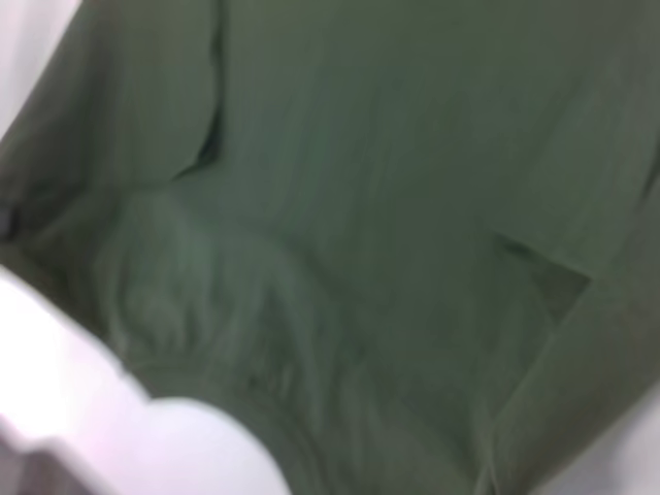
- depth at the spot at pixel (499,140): 0.263 meters.
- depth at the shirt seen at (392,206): 0.291 meters.
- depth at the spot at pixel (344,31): 0.307 meters.
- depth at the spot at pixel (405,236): 0.289 meters.
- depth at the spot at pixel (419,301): 0.289 meters.
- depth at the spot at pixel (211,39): 0.376 meters.
